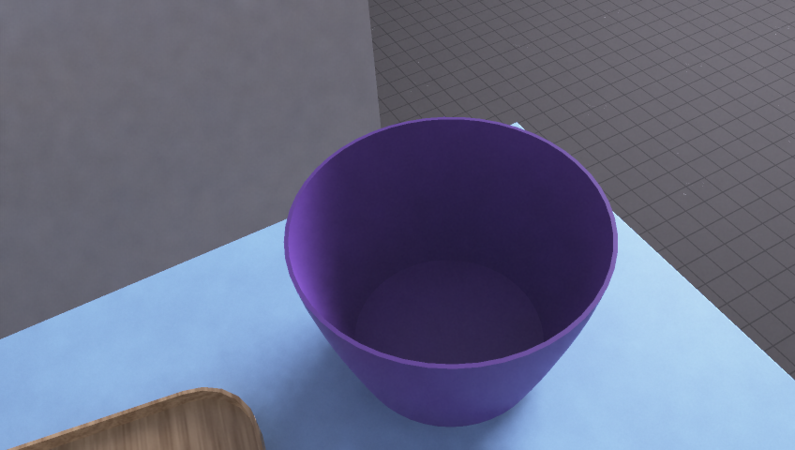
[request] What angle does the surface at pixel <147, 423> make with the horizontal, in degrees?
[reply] 0 deg
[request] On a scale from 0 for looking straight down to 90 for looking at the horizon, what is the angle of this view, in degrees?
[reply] 42 deg
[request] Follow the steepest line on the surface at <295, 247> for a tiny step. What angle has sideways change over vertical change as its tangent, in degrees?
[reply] 8 deg
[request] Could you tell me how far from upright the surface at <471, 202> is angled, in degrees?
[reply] 13 deg
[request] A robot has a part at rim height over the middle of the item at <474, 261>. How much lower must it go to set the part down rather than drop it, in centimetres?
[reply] 12 centimetres
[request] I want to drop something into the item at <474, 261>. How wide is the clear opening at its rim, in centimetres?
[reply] 18 centimetres
